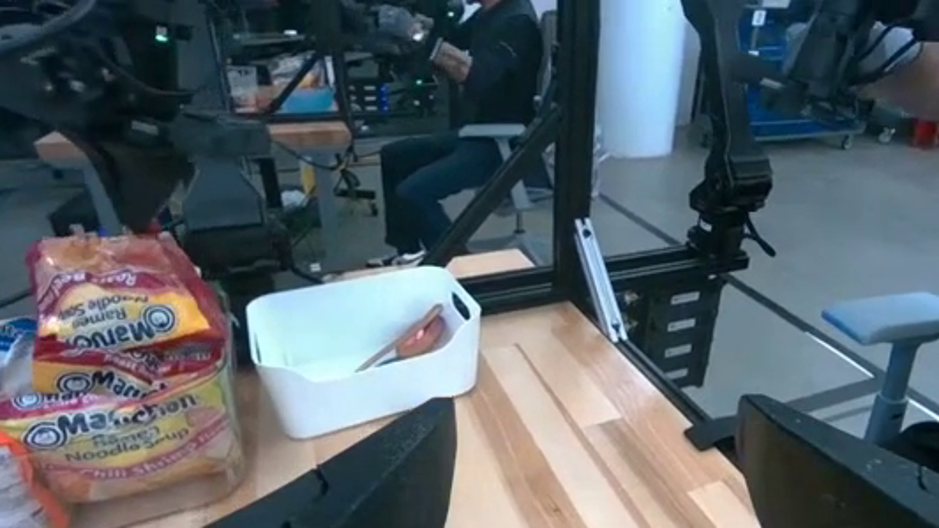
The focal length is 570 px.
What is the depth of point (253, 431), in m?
0.512
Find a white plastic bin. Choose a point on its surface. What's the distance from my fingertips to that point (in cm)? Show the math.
Where the fingertips would meet: at (607, 423), depth ≈ 11.0 cm
White plastic bin: at (322, 325), depth ≈ 59.4 cm
Ahead = object depth - fingertip depth = 59.4 - 11.0 = 48.4 cm
Right of the fingertips ≈ -25.2 cm
Down from the fingertips ≈ -1.7 cm
Straight-line distance = √(ahead² + right² + down²) = √(48.4² + (-25.2)² + (-1.7)²) = 54.6 cm
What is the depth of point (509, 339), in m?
0.666
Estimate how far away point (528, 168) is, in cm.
64.7
